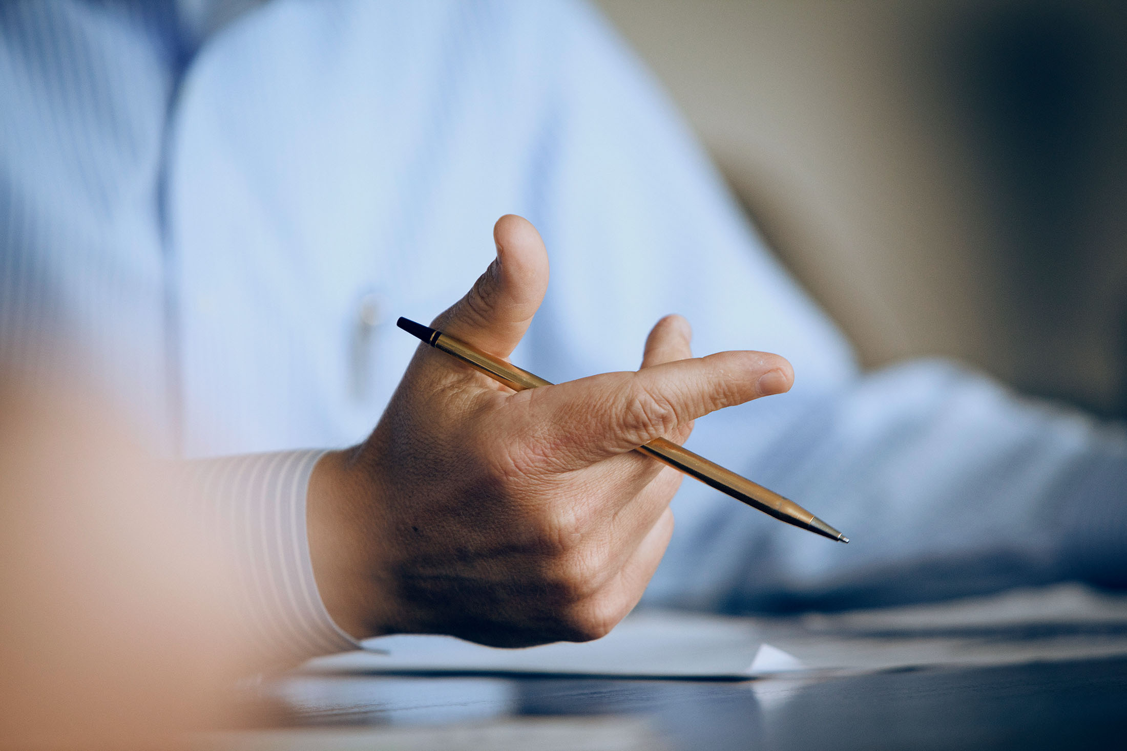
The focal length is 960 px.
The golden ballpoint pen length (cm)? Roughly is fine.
13
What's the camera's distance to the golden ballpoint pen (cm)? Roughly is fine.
25
